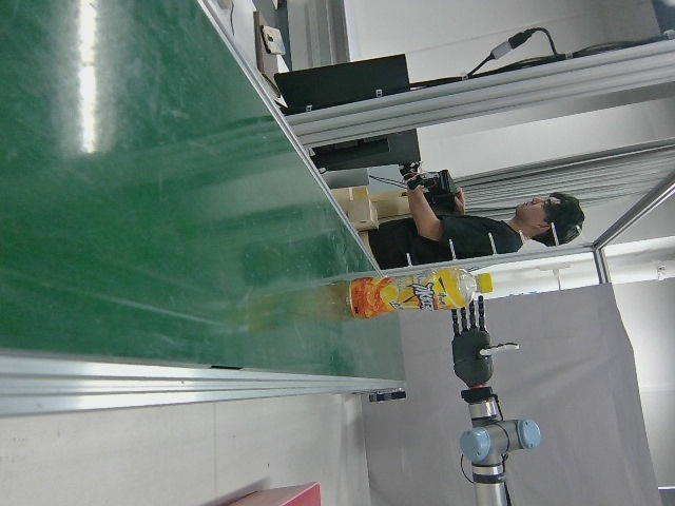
The z-distance from the camera to the point at (87, 245) is 0.19 meters.
The actual distance between the point at (654, 483) and the point at (604, 449) is close to 0.16 meters.
From where the picture was taken, the point at (604, 449) is about 1.56 meters away.
Comparing how far the point at (654, 483) and the point at (50, 430) are from the camera, the nearer is the point at (50, 430).
The picture puts the point at (431, 403) at a depth of 1.73 meters.
